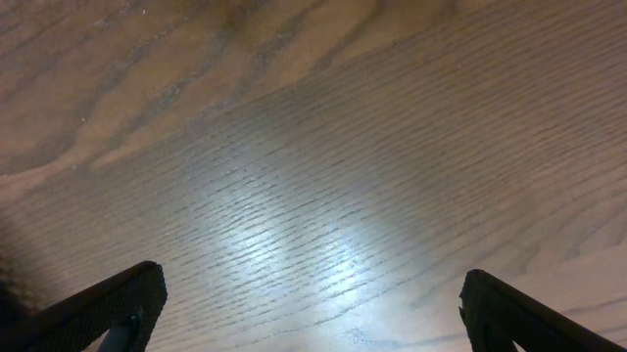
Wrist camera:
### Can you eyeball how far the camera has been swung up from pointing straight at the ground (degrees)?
22

